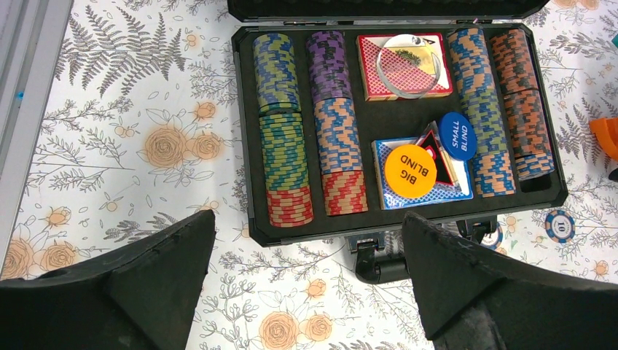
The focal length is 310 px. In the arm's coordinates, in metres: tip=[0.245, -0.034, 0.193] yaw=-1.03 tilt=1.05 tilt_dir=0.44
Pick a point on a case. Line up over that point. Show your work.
Case: pixel (402, 116)
Spot straight below the gripper: (284, 223)
Gap right in the picture ≈ 0.116 m
Gap up in the picture ≈ 0.105 m
Picture right, in the arm's axes = (cos(yaw), sin(yaw)) = (cos(-1.03), sin(-1.03)) = (0.515, -0.857)
Picture up, in the arm's axes = (-sin(yaw), cos(yaw)) = (0.857, 0.515)
Move = gap right × picture right + gap up × picture up = 0.116 × (0.515, -0.857) + 0.105 × (0.857, 0.515) = (0.150, -0.045) m
Target = tip + move = (0.245, -0.034) + (0.150, -0.045) = (0.395, -0.079) m
Distance to move = √(0.150² + (-0.045)²) = 0.157 m
Lined up before the move (within 0.02 m)? 0.157 ≥ 0.02, so no
